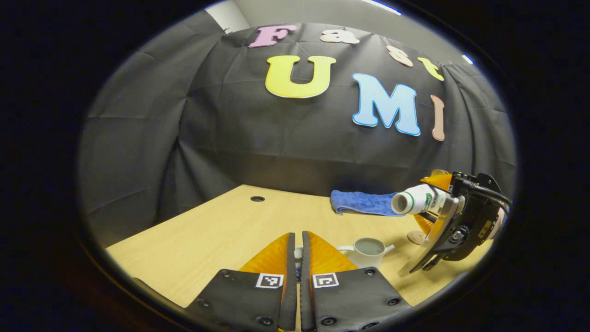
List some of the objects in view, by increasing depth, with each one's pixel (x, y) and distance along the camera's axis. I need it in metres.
- white mug: [378, 246], 0.198 m
- blue letter M: [402, 99], 0.529 m
- blue towel: [342, 202], 0.537 m
- yellow letter U: [278, 82], 0.613 m

